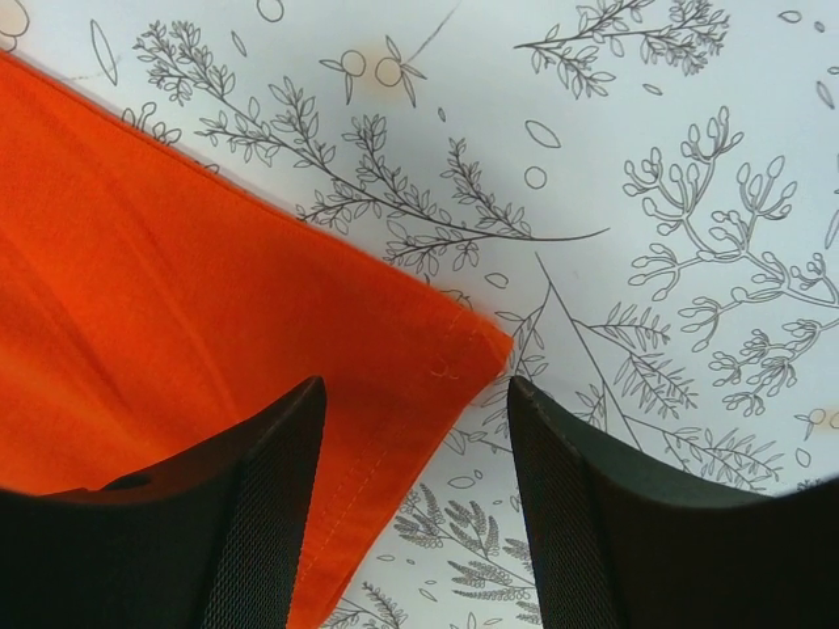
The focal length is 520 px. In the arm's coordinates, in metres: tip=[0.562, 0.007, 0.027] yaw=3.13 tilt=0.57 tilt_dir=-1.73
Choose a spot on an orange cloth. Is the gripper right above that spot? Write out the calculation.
Orange cloth: at (167, 304)
Going straight down, the gripper lands at: (412, 373)
Error right in the picture ≈ -0.070 m
Error up in the picture ≈ 0.023 m
Picture right, in the arm's axes = (cos(yaw), sin(yaw)) = (cos(3.13), sin(3.13)) = (-1.000, 0.012)
Picture up, in the arm's axes = (-sin(yaw), cos(yaw)) = (-0.012, -1.000)
Move = error right × picture right + error up × picture up = -0.070 × (-1.000, 0.012) + 0.023 × (-0.012, -1.000) = (0.070, -0.024) m
Target = tip + move = (0.562, 0.007) + (0.070, -0.024) = (0.632, -0.017) m
Length of the move = √(0.070² + (-0.024)²) = 0.074 m
Lined up (within 0.02 m)? 0.074 ≥ 0.02, so no
